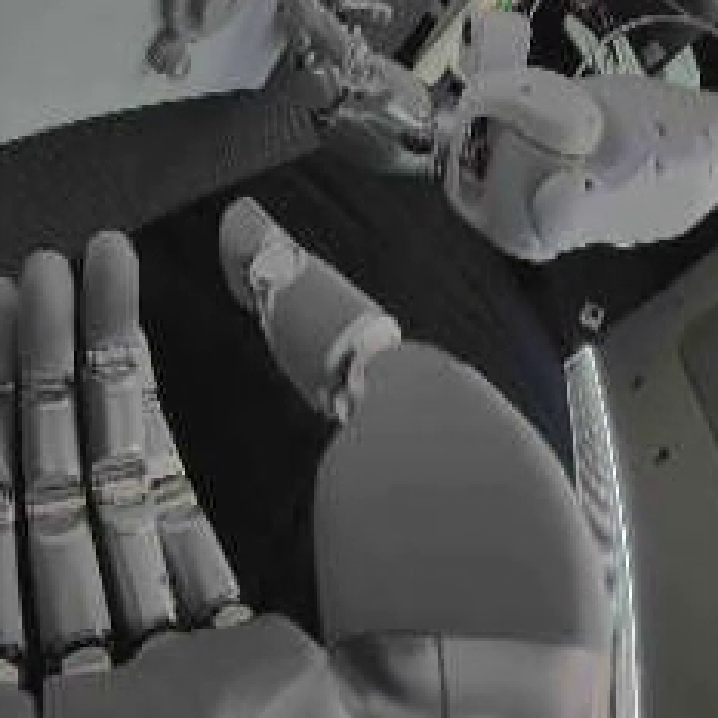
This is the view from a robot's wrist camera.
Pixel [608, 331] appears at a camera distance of 108.1 inches.
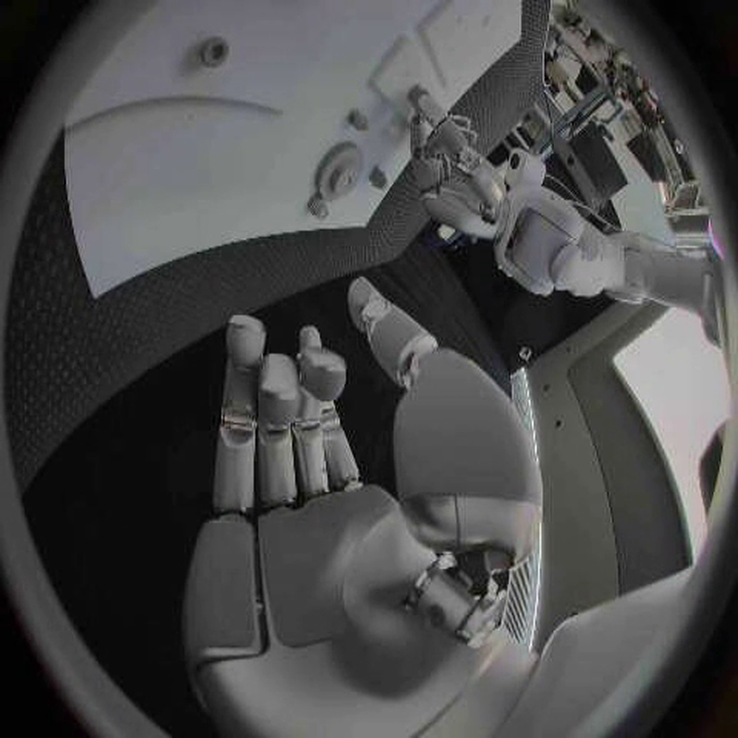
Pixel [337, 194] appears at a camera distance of 7.9 inches.
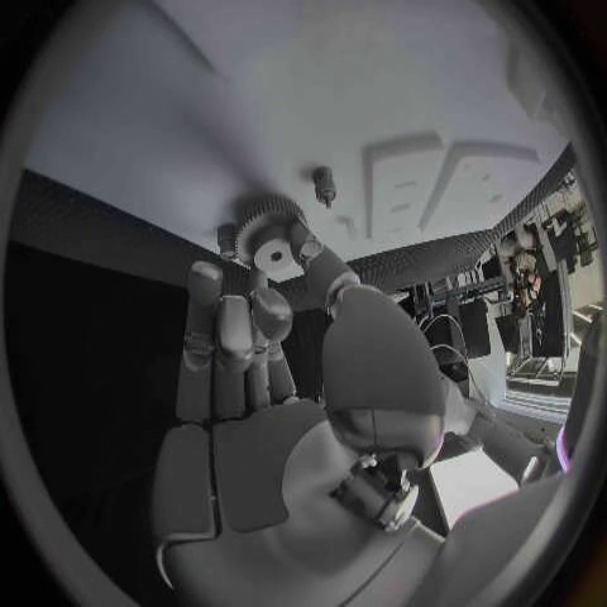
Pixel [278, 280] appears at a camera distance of 11.6 inches.
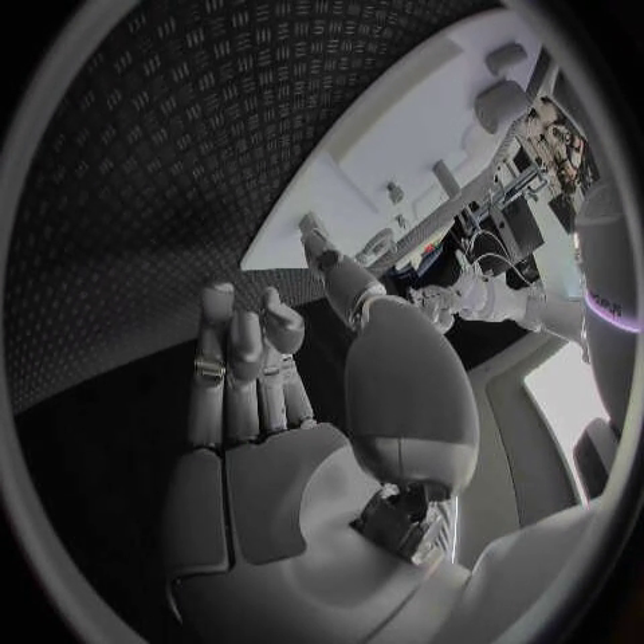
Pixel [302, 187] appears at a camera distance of 4.6 inches.
